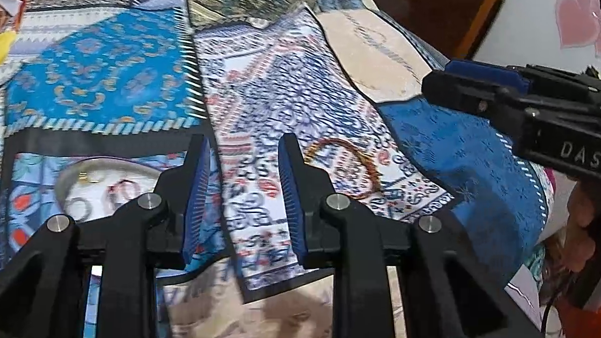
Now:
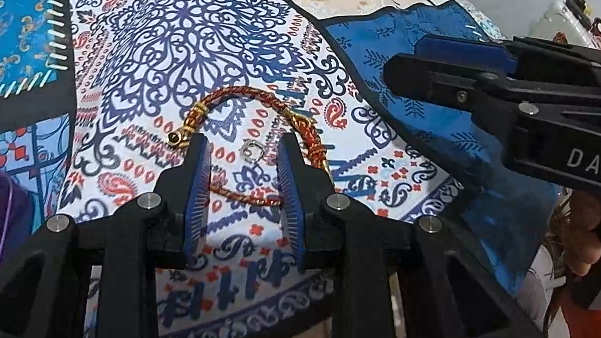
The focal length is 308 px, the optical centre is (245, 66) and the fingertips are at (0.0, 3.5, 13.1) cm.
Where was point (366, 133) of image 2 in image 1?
[400, 168]
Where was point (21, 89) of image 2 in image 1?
[169, 127]
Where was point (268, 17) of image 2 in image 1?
[345, 99]
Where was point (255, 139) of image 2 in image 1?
[341, 167]
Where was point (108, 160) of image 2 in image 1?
[263, 172]
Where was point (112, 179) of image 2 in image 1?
[266, 182]
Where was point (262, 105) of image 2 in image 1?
[345, 149]
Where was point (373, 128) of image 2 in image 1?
[404, 166]
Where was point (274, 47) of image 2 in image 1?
[350, 118]
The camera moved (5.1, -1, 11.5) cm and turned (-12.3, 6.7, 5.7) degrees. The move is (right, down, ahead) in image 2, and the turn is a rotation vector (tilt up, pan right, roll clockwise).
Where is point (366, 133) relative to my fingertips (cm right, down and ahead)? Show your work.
In image 1: (400, 168)
Lens distortion: too large to triangulate
Estimated depth ≈ 14.2 cm
Right of the camera ≈ 6.0 cm
Down from the camera ≈ 3.3 cm
From the fingertips = (right, down, depth) - fingertips = (6.0, 3.3, 14.2) - (0.0, 3.5, 13.1) = (6.0, -0.2, 1.1) cm
Is that point where the fingertips would close? no
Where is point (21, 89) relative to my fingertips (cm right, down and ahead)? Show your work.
In image 1: (169, 127)
Lens distortion: too large to triangulate
Estimated depth ≈ 17.3 cm
Right of the camera ≈ -15.7 cm
Down from the camera ≈ 1.6 cm
From the fingertips = (right, down, depth) - fingertips = (-15.7, 1.6, 17.3) - (0.0, 3.5, 13.1) = (-15.7, -1.9, 4.2) cm
Is that point where the fingertips would close? no
